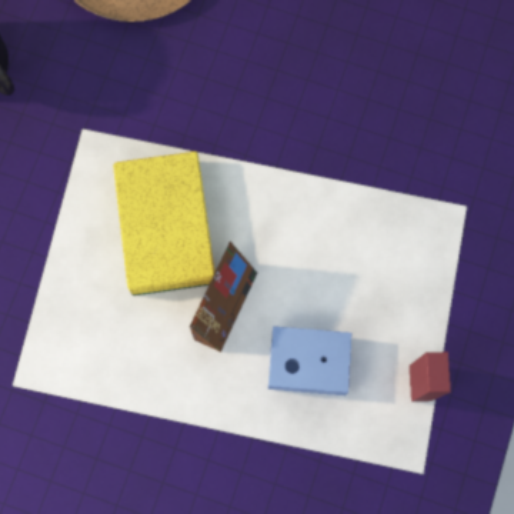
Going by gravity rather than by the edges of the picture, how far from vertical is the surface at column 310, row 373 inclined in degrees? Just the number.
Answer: 90
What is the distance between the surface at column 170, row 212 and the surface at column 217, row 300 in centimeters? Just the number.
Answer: 9.2
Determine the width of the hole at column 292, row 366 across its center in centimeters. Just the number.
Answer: 1.3
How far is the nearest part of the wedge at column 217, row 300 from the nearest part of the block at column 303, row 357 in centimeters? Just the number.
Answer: 3.2
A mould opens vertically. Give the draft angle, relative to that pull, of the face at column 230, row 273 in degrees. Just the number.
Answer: 20
